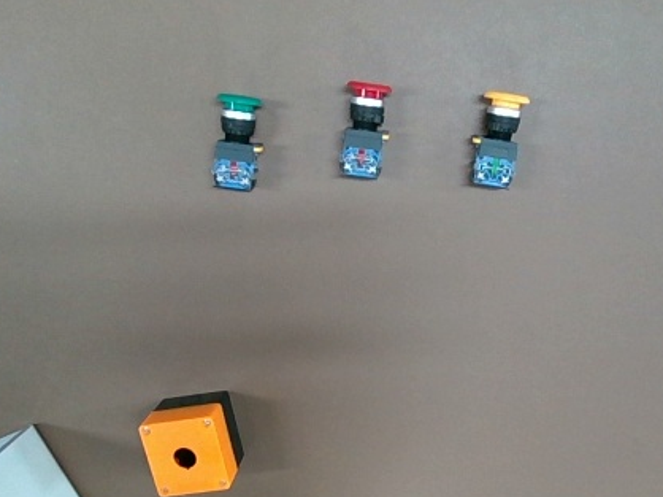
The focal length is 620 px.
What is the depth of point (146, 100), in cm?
53.5
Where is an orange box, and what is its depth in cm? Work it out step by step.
Pixel: (189, 435)
Endpoints: (185, 395), (197, 493)
Size in pixels = sqrt((197 - 185)^2 + (493 - 395)^2) = 99 px
Actual size ≈ 9.8 cm
Depth = focal length * actual size / size in pixels = 620 * 9.8 / 99 = 61.4 cm
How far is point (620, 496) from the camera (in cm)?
65.8
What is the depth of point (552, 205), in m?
0.56
